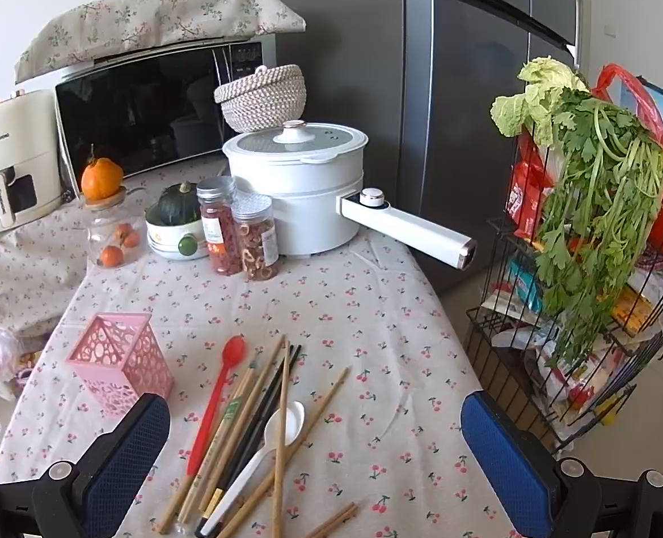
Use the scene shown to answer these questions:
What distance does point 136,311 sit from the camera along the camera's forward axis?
462 mm

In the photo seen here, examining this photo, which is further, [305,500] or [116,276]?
[116,276]

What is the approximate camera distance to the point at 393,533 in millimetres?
224

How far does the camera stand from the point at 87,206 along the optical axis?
502 mm

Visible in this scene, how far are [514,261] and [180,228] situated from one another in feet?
1.707

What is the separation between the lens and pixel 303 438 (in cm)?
31.0

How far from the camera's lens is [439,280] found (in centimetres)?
91.8

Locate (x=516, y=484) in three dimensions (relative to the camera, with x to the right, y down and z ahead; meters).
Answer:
(0.047, 0.053, 0.066)

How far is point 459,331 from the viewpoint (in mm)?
848

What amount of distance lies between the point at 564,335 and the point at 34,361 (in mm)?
1012

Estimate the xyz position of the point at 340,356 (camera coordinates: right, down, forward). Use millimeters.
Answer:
(11, 103, 403)

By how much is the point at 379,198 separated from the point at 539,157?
0.236m

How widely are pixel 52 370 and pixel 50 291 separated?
1.244 ft

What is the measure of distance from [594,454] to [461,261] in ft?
1.968

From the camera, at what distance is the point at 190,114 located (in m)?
0.647

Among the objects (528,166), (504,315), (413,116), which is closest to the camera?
(528,166)

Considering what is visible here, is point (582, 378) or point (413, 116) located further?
point (413, 116)

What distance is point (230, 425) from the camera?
0.315 m

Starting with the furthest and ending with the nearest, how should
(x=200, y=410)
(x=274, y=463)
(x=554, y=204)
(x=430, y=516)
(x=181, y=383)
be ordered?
(x=181, y=383) > (x=200, y=410) > (x=274, y=463) > (x=554, y=204) > (x=430, y=516)

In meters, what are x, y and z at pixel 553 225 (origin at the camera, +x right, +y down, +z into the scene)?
(0.203, -0.043, 0.272)

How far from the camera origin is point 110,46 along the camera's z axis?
45.1cm

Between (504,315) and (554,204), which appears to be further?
(504,315)

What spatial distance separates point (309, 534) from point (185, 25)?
2.642 feet
